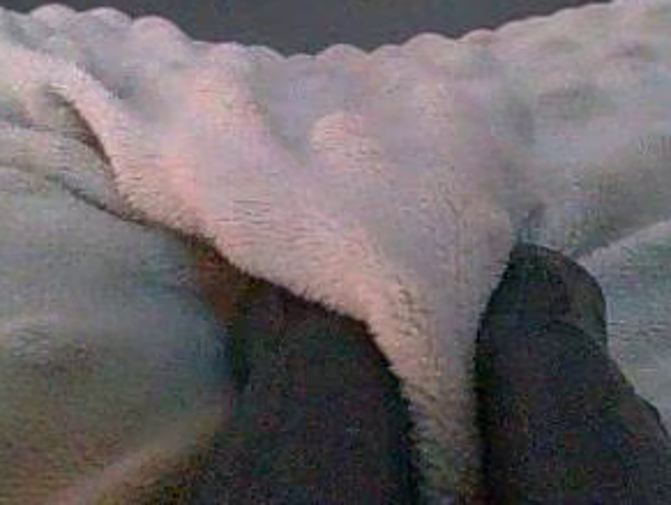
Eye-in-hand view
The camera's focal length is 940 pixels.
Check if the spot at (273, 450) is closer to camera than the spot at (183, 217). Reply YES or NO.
YES
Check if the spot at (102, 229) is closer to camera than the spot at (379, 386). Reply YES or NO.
NO
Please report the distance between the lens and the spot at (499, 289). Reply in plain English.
Looks like 8.3 centimeters.
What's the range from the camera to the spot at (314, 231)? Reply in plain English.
7.9 centimeters, roughly.
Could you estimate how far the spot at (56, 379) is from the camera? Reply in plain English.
I'd estimate 8.2 centimeters.
